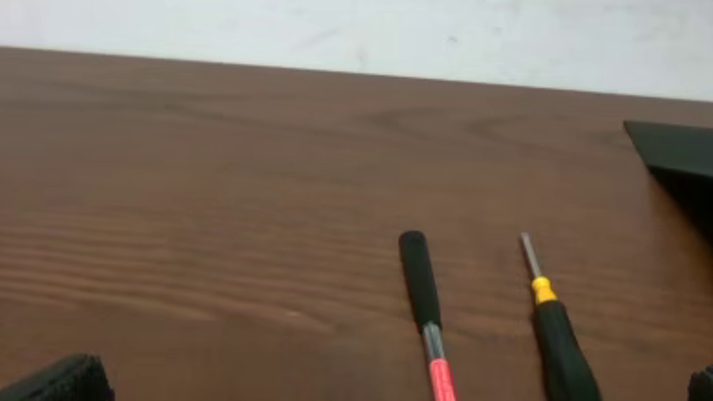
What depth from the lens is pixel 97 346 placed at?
0.317 meters

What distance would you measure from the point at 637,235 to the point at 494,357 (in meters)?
0.159

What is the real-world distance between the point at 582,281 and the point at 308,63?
0.366 meters

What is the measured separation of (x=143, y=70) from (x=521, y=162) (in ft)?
1.274

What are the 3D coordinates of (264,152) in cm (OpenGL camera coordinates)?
(-7.3, 3.8, -48.1)

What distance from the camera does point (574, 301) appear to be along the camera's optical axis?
0.343 m

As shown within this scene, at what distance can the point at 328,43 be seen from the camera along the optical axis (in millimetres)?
592

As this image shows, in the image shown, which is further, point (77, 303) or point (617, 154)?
point (617, 154)

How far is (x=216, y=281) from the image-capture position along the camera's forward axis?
0.359m

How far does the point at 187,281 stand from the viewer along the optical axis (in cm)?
35.9

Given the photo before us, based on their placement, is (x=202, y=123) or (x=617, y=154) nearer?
(x=617, y=154)

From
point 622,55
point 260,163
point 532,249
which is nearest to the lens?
point 532,249

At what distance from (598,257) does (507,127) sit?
181mm

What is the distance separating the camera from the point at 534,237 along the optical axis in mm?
395

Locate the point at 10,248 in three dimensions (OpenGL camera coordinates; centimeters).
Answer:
(-21.3, -2.9, -38.2)

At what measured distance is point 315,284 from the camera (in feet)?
1.167

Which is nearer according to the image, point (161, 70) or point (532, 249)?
point (532, 249)

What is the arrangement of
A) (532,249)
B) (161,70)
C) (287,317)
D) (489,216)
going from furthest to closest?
(161,70) → (489,216) → (532,249) → (287,317)

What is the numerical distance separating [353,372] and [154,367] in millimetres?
99

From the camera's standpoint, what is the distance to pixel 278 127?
517mm

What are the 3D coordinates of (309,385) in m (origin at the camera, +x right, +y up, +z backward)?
(-0.022, -0.091, -0.297)

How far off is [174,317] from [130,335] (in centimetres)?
2.3

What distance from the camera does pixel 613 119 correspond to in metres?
0.542
